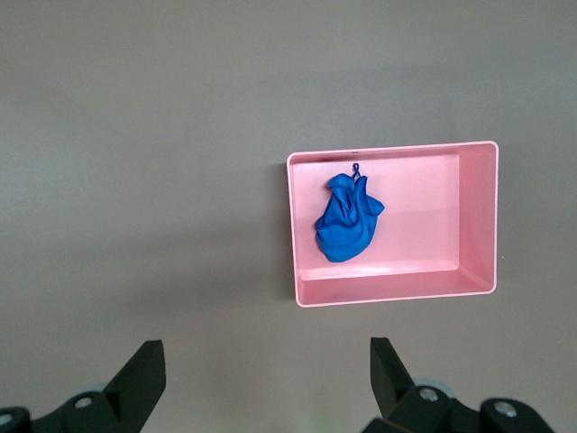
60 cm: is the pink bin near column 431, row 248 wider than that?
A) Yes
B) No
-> B)
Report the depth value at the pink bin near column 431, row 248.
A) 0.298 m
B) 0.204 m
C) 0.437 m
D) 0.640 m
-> D)
